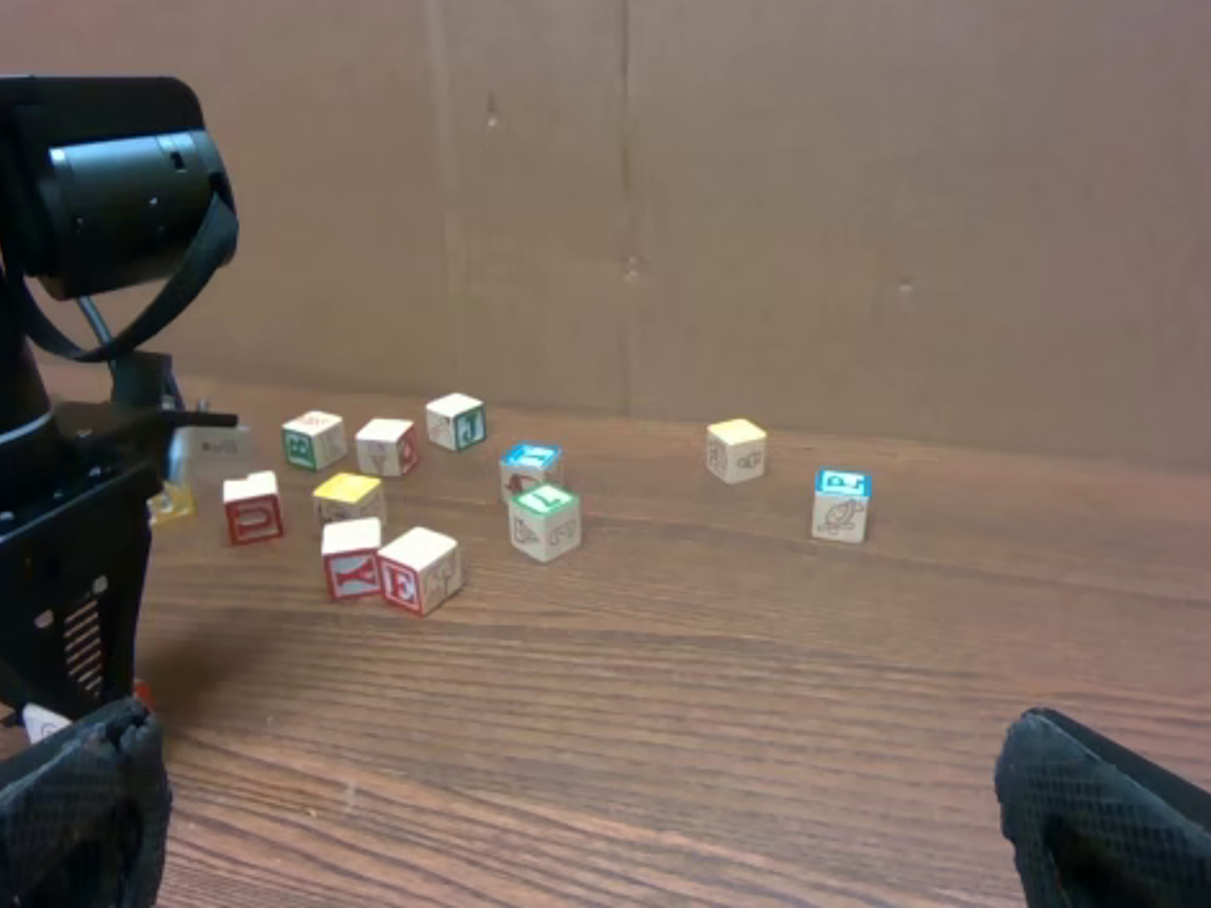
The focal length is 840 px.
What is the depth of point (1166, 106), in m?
0.472
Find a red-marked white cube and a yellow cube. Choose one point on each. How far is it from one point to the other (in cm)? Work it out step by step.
Red-marked white cube: at (245, 495), depth ≈ 48.5 cm
Yellow cube: at (348, 497), depth ≈ 47.8 cm
Gap across the image ≈ 6.2 cm
Depth gap = 48.5 - 47.8 = 0.7 cm
Total distance = sqrt(gap across the image^2 + depth gap^2) = sqrt(6.2^2 + 0.7^2) = 6.2 cm
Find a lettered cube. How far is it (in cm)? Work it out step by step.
Position in the image: (422, 574)
Edges: (384, 595), (456, 546)
Apparent size = sqrt((456 - 384)^2 + (595 - 546)^2) = 87 px
Actual size ≈ 4.5 cm
Depth = focal length * actual size / apparent size = 840 * 4.5 / 87 = 43.4 cm
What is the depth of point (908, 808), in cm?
31.0
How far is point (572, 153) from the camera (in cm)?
58.1
